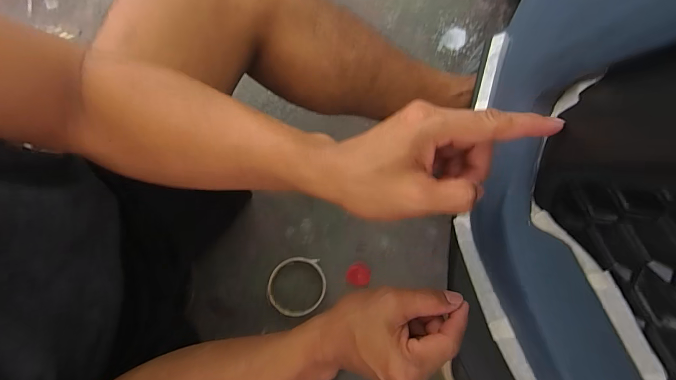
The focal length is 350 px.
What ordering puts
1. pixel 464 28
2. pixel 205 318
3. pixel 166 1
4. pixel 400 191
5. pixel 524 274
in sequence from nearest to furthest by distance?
pixel 400 191
pixel 524 274
pixel 166 1
pixel 205 318
pixel 464 28

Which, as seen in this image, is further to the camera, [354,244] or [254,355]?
[354,244]

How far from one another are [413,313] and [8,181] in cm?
30.1

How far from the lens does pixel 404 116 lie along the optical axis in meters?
0.23

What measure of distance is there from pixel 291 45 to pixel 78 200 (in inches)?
9.94

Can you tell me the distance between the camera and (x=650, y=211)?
0.724 ft

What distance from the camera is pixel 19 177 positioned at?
0.782 ft

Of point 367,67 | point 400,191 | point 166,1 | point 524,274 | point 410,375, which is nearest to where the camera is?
point 400,191

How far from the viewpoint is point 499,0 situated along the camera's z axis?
2.047 feet

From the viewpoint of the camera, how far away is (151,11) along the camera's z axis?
330mm

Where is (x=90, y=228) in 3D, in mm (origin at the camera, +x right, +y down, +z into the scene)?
(-220, 34, 314)

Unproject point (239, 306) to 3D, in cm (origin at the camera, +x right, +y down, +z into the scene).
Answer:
(-14.2, 16.8, 50.9)

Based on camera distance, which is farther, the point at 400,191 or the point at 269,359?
the point at 269,359

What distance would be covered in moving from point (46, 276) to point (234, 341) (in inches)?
6.22

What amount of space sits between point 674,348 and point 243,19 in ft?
1.45

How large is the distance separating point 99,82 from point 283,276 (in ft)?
1.16

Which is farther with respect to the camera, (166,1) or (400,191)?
(166,1)

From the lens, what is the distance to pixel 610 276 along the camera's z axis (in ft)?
0.86

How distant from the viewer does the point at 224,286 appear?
0.52 metres

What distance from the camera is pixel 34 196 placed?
0.25m

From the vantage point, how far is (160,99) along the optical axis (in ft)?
0.83

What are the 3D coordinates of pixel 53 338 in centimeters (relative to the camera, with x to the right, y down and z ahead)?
(-21.8, 11.4, 27.0)

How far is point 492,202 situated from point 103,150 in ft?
1.02
